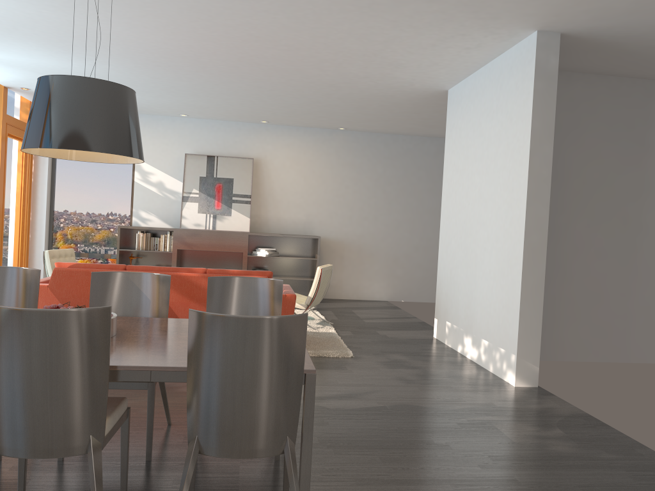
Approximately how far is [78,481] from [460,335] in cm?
448

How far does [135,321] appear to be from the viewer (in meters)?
3.30

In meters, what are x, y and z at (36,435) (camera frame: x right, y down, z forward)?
(-1.09, 0.73, 2.12)

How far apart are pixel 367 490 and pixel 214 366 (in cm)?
122

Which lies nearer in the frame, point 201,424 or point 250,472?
point 201,424

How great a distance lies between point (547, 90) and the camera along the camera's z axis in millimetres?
4996

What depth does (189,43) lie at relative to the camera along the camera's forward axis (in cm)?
587

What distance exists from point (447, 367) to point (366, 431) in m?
2.11

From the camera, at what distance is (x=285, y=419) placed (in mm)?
2282

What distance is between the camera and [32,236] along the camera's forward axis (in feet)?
31.9

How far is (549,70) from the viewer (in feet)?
16.4

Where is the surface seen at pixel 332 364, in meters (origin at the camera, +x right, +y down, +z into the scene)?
(0.05, 1.20, 5.47)

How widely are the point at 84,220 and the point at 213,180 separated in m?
2.38

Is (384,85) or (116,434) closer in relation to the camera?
(116,434)

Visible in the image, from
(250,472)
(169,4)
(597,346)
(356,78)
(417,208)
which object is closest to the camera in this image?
(250,472)

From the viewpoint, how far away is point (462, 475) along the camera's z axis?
310 cm

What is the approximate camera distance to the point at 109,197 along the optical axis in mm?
10079

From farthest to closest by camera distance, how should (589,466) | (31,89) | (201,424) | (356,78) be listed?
(31,89)
(356,78)
(589,466)
(201,424)

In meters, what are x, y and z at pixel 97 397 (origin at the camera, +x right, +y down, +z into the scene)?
(-0.89, 0.61, 2.19)

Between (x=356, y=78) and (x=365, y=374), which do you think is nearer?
(x=365, y=374)

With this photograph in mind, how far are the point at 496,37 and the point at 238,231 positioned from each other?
19.5 ft

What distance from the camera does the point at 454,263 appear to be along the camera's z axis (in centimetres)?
666

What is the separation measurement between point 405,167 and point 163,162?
4.44 meters
